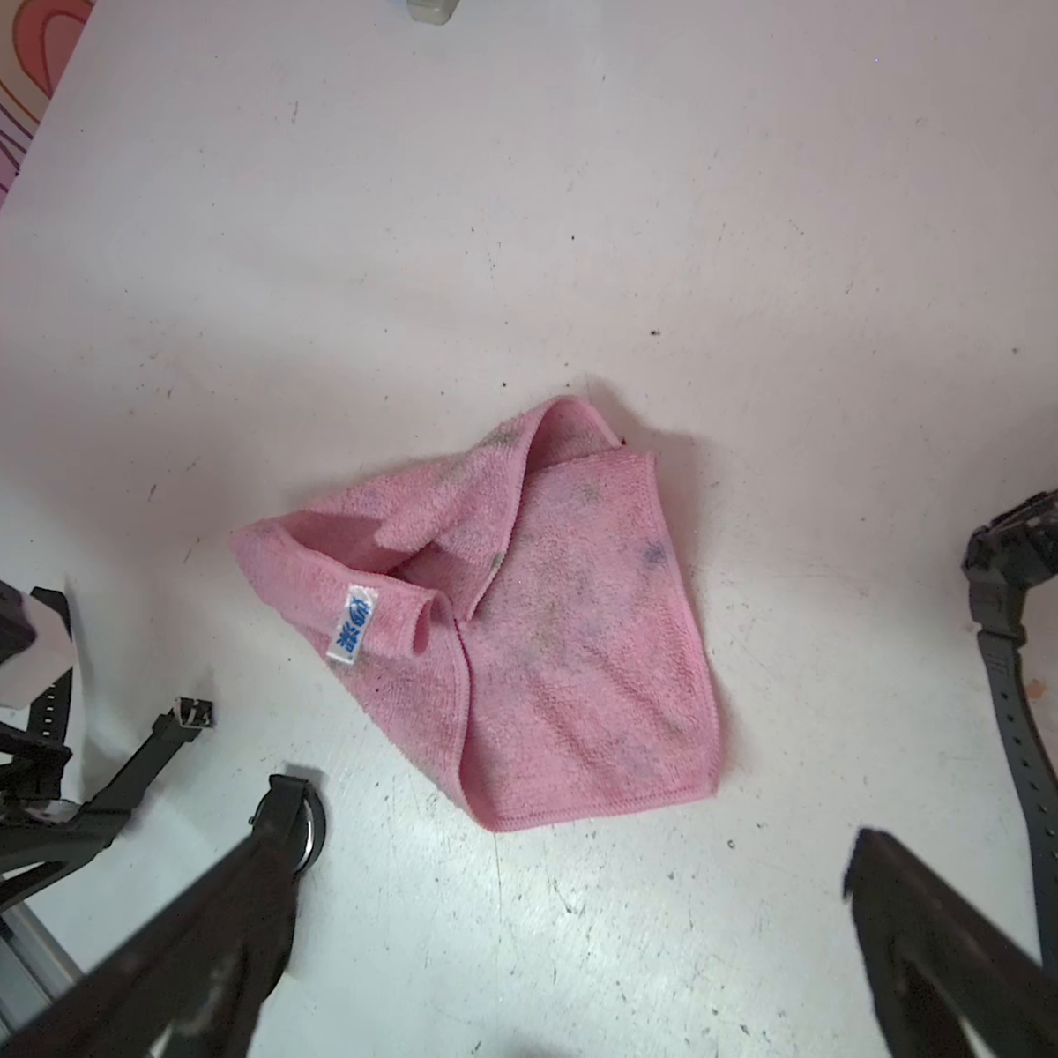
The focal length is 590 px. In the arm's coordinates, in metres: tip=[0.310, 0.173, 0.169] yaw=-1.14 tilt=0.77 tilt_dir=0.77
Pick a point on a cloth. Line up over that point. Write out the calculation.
Cloth: at (545, 622)
Where the gripper would land: (697, 763)
Gap right in the image ≈ -0.064 m
Gap up in the image ≈ 0.053 m
Image right, in the arm's axes = (cos(yaw), sin(yaw)) = (cos(-1.14), sin(-1.14)) = (0.418, -0.909)
Image up, in the arm's axes = (-sin(yaw), cos(yaw)) = (0.909, 0.418)
Move = gap right · image right + gap up · image up = -0.064 · (0.418, -0.909) + 0.053 · (0.909, 0.418) = (0.021, 0.080) m
New position = tip + move = (0.310, 0.173) + (0.021, 0.080) = (0.331, 0.253) m
Length of the move = √(0.021² + 0.080²) = 0.083 m
Lined up already (within 0.02 m)? 0.083 ≥ 0.02, so no
